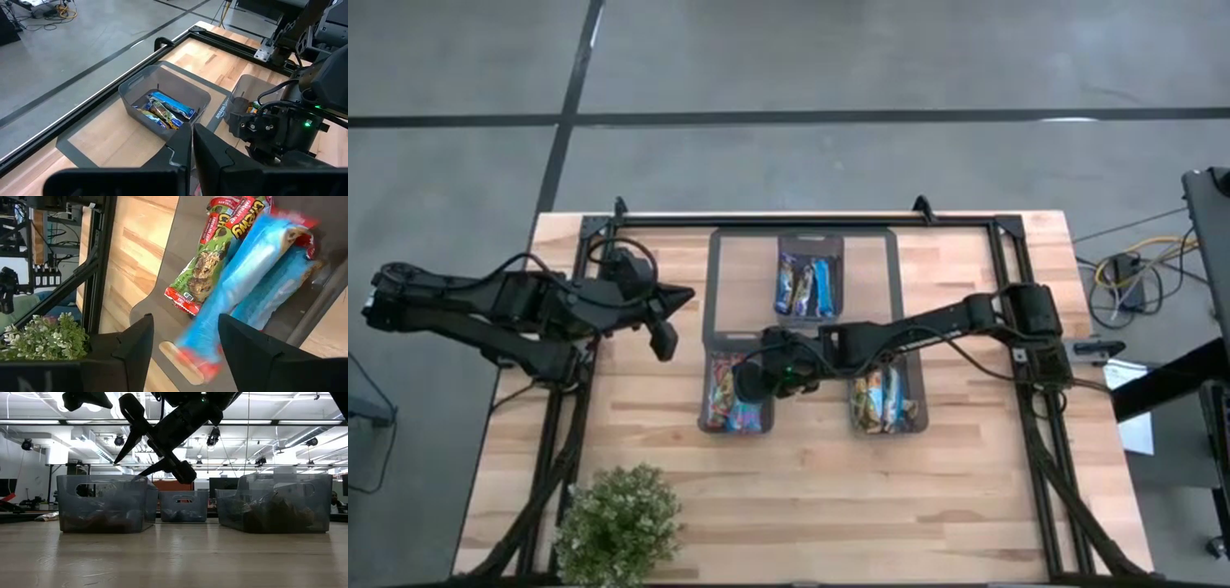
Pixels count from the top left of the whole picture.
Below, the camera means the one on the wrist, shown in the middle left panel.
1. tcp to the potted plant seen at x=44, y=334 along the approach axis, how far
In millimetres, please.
121mm
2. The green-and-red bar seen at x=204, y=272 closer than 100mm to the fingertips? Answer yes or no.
yes
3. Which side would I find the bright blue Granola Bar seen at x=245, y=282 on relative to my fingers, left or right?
right
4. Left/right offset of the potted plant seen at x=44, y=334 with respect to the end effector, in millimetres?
198mm left
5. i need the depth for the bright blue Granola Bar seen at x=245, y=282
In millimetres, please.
140mm
